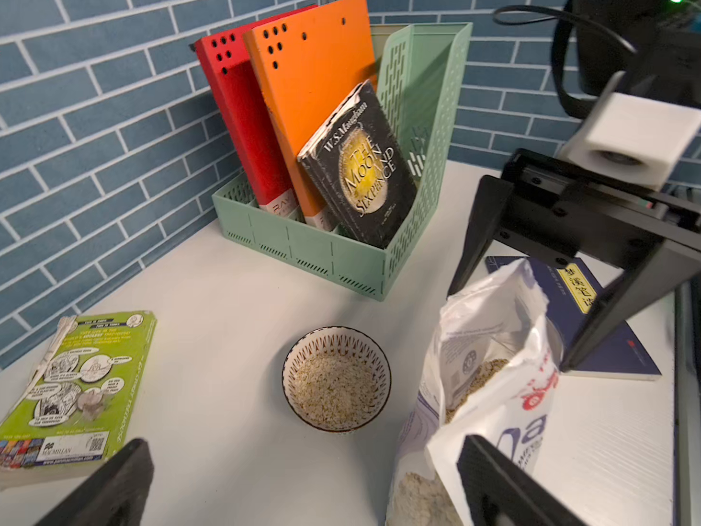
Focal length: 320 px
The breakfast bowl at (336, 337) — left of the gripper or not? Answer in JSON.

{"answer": false}

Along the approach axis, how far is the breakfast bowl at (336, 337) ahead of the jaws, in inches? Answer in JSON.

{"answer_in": 9.3}

